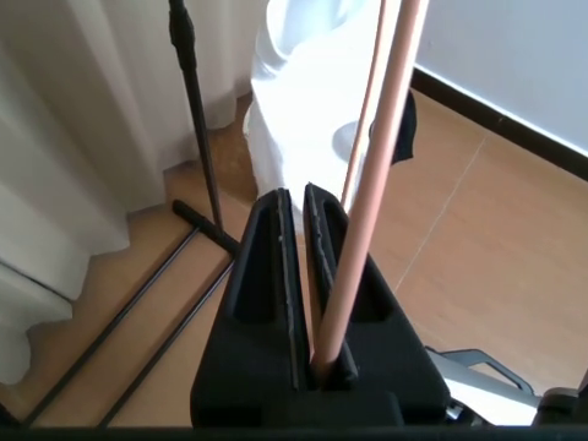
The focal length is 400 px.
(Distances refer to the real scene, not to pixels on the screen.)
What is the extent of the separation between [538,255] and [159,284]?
1.228 meters

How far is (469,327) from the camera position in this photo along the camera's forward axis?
123.3 cm

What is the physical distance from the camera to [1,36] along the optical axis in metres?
0.640

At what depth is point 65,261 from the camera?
1075mm

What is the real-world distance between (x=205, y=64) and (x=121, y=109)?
32.1 centimetres

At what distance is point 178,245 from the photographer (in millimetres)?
1275

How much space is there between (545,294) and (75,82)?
1.431m

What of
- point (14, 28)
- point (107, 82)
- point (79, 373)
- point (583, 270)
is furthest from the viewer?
point (583, 270)

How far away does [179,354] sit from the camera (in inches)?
44.65

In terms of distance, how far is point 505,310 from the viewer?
4.156 ft

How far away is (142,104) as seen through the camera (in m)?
1.052

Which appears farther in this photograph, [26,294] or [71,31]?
[26,294]

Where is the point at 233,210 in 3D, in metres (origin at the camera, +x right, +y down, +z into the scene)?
(-0.210, -0.035, 1.351)

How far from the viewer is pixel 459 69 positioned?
1.543 meters

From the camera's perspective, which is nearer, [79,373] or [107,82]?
[107,82]

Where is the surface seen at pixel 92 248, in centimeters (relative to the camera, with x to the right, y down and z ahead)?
(-62.1, 8.5, 118.1)

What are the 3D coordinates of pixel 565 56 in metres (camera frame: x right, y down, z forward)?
(0.851, -0.516, 1.317)

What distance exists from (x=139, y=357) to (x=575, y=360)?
1.265 metres

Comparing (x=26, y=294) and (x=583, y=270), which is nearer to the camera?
(x=26, y=294)

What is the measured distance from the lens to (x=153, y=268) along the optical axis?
4.071 ft

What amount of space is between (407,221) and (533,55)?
677mm

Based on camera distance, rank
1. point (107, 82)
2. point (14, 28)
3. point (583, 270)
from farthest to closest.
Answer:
point (583, 270) > point (107, 82) > point (14, 28)

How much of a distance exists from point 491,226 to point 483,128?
42.9cm
